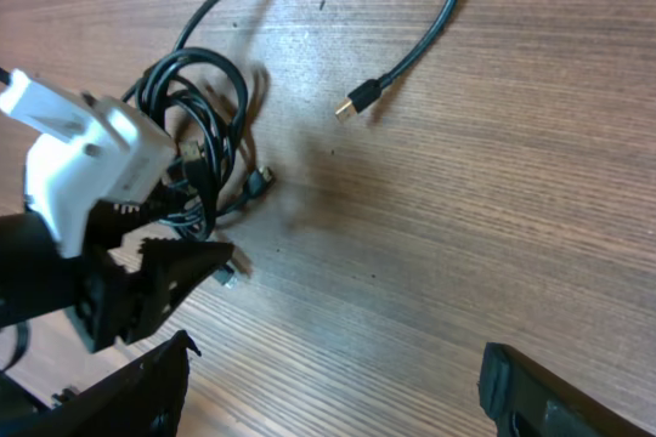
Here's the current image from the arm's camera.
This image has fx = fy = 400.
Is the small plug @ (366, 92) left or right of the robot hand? right
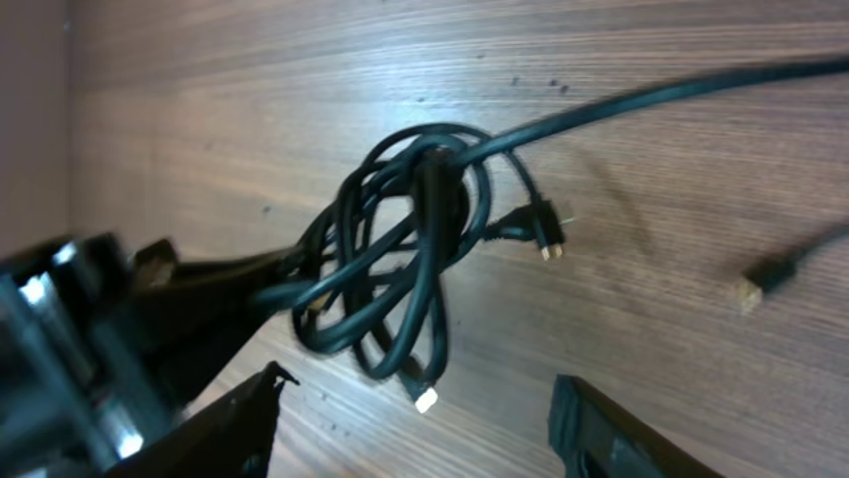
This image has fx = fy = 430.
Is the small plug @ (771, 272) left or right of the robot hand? right
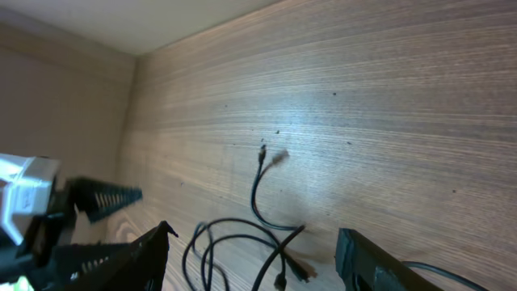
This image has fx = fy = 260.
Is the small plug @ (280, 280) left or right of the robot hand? right
